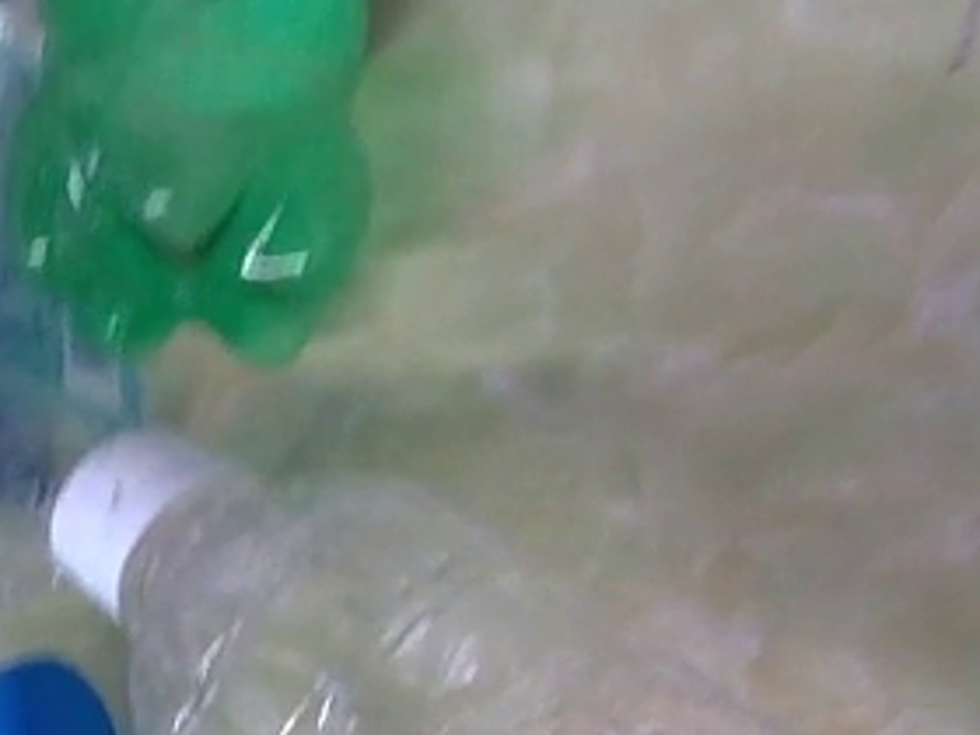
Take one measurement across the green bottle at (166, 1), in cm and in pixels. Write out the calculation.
Actual span ≈ 5.8 cm
Edge pixels: (40, 1), (365, 1)
Apparent span = 365 - 40 = 325 px
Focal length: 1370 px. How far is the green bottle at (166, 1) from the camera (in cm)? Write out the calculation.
Distance = focal length * actual span / apparent span = 1370 * 5.8 / 325 = 24.4 cm
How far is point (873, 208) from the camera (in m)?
0.237
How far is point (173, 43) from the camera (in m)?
0.224
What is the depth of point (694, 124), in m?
0.253
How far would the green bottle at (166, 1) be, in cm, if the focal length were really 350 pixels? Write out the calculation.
Distance = focal length * actual span / apparent span = 350 * 5.8 / 325 = 6.2 cm
